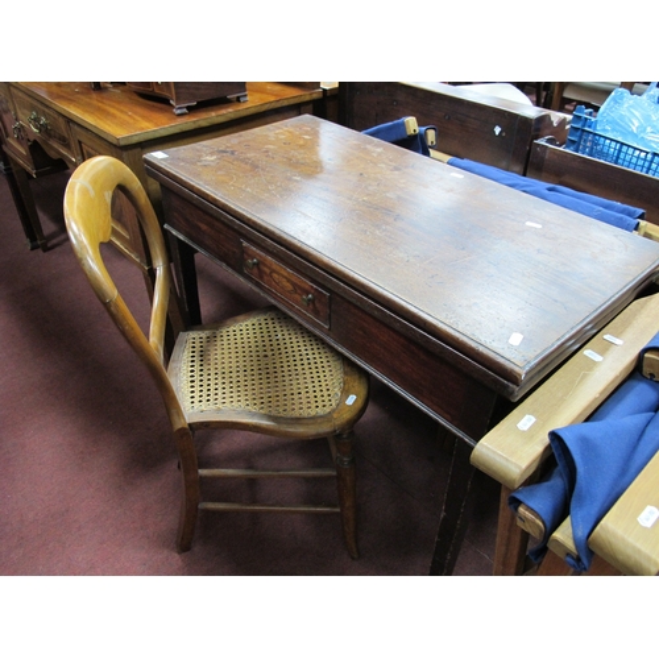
Estimate the actual length of the light wood chair seen at (223,361).

88 cm or so.

Please give distance of the light wood chair seen at (223,361) from the woven cane seat seen at (258,368).

Best guess: 7 cm.

